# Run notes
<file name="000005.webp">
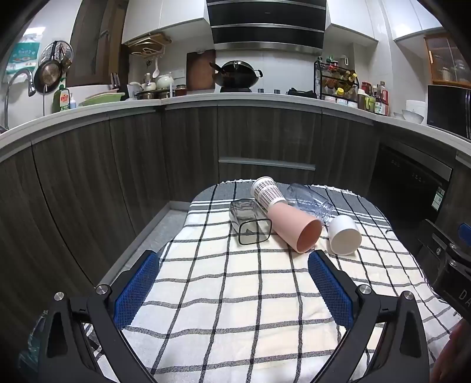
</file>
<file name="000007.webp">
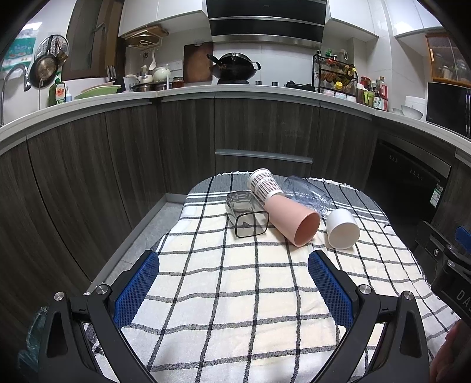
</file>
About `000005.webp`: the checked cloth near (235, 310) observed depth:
0.225m
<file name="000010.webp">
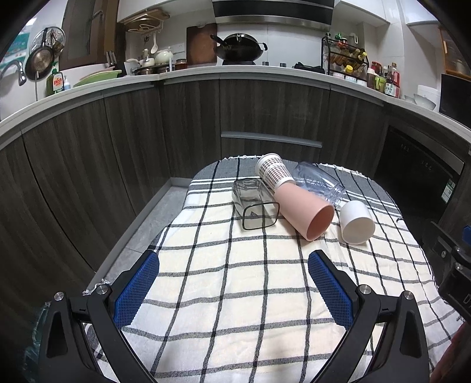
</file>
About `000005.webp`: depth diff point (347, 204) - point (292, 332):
0.310m
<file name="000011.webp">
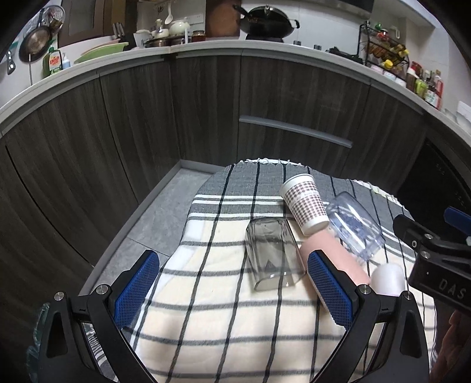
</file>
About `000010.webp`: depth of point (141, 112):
0.802m
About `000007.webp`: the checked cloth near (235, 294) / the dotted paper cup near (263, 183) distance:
0.282m
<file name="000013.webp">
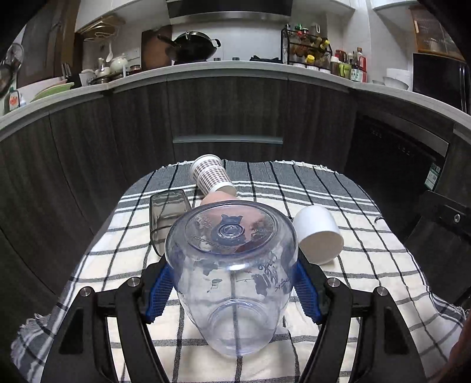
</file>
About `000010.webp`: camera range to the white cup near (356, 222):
0.260m
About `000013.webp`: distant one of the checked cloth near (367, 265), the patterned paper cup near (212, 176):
The patterned paper cup
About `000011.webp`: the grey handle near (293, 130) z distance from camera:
0.807m
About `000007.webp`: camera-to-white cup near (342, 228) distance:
0.294m
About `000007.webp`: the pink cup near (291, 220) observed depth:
0.310m
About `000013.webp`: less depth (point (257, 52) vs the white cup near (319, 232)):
The white cup near (319, 232)
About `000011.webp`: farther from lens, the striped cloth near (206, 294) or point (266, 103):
Point (266, 103)
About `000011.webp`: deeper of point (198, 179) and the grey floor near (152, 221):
Point (198, 179)
